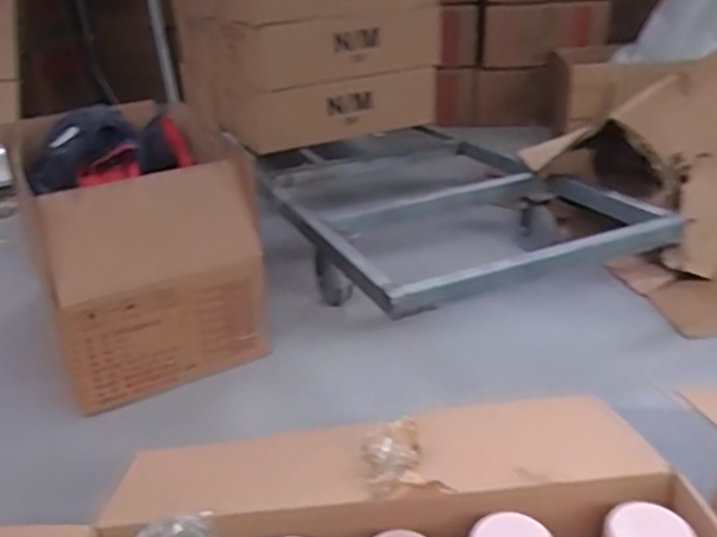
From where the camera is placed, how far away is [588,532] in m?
0.809

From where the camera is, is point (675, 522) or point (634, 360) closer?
point (675, 522)

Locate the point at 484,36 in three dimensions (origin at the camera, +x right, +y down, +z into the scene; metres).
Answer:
(0.502, -0.929, 2.652)

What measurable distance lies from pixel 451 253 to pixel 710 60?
0.779 metres

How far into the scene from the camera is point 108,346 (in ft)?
4.265

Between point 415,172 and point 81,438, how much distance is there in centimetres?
124.0

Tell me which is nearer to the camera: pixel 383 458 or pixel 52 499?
pixel 383 458

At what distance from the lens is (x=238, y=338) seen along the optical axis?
4.762ft

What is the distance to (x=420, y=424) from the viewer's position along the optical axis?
1013 millimetres

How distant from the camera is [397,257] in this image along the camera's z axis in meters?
1.878

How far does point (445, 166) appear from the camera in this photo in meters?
2.060

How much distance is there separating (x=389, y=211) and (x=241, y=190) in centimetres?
52.7

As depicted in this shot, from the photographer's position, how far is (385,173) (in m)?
2.089

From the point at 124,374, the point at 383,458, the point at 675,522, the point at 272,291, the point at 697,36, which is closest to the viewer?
the point at 675,522

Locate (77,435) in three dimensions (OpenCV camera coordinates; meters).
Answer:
(-0.611, 0.364, 1.417)

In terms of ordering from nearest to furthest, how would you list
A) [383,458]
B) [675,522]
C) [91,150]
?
[675,522]
[383,458]
[91,150]

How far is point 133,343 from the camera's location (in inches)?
52.00

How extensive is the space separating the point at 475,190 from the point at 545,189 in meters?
0.181

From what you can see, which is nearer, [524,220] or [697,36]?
[524,220]

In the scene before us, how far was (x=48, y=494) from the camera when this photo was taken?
56.65 inches

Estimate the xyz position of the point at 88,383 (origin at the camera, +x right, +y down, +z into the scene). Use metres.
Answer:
(-0.554, 0.236, 1.333)

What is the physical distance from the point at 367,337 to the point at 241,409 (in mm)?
335

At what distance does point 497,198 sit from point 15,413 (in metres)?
1.294
